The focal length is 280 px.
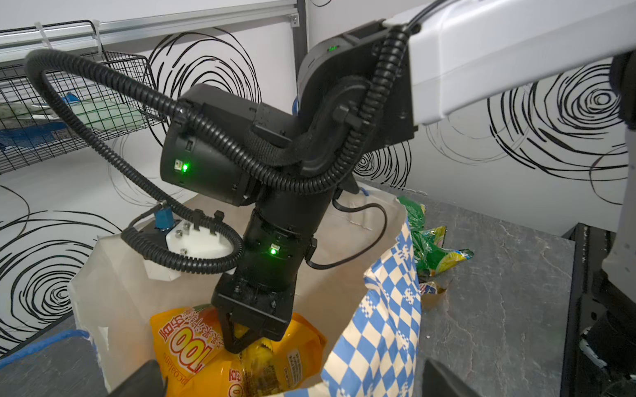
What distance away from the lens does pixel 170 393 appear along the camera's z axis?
0.233 metres

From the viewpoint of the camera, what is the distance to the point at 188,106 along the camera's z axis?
164 millimetres

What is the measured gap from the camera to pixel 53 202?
46.3 centimetres

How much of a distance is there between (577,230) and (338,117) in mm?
705

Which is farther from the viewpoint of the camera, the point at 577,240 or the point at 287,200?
the point at 577,240

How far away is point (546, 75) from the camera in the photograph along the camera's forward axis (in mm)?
182

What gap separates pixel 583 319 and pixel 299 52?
83.9 cm

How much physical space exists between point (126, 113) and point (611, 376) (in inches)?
28.42

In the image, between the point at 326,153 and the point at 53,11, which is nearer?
the point at 326,153

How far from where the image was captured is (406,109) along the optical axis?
0.173 meters

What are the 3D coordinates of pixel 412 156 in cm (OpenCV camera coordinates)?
(25.7, -10.4, 79.1)

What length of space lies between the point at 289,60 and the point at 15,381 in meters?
0.894

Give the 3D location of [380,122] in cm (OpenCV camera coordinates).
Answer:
(3.7, -4.2, 17.3)

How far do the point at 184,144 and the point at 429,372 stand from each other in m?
0.178

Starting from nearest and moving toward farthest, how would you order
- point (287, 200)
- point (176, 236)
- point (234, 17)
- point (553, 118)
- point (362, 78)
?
point (362, 78), point (287, 200), point (176, 236), point (553, 118), point (234, 17)

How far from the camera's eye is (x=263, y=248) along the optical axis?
0.222 metres

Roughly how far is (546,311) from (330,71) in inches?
20.84

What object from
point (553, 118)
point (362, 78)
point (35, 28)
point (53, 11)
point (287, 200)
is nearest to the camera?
point (362, 78)

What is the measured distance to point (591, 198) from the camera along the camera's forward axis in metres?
0.605

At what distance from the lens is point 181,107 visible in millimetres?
160

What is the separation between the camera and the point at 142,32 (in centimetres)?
48.5

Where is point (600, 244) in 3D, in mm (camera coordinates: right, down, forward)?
(548, 87, 584)

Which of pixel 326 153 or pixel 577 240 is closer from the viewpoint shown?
pixel 326 153
